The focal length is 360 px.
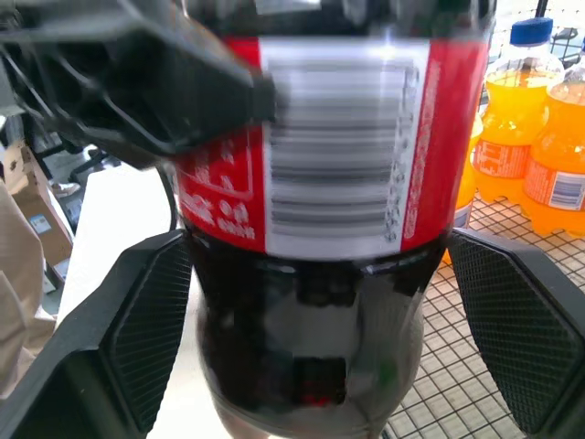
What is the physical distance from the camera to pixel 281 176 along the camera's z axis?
5.6 centimetres

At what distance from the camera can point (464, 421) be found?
19.9 centimetres

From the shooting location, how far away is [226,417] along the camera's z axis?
93 mm

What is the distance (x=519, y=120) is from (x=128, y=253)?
1.081 feet

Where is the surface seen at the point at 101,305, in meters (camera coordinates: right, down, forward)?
(-0.032, 0.015, 0.061)

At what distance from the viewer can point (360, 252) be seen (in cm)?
6.3

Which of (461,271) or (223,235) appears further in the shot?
(461,271)

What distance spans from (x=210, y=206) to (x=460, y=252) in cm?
6.0

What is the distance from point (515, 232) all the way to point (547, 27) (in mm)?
164

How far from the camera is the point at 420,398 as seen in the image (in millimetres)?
213

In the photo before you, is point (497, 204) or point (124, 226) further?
point (124, 226)

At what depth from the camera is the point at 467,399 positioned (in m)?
0.21

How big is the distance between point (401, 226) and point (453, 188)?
0.02m

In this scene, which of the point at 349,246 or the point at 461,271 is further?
the point at 461,271

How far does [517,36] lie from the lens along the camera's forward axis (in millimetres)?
285

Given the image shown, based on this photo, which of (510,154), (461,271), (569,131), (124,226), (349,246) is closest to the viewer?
(349,246)

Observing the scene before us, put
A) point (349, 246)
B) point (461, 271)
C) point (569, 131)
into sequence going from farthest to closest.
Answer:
point (569, 131) > point (461, 271) > point (349, 246)

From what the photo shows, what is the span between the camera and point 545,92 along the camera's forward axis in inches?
11.11

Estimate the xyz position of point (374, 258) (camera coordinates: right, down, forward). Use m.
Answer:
(0.015, 0.007, 0.065)

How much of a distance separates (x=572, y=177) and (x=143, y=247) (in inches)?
12.20

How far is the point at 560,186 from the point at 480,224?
6.9cm

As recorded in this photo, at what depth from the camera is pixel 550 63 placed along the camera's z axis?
0.923 feet

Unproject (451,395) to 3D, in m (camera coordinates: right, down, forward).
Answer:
(0.096, 0.106, 0.211)
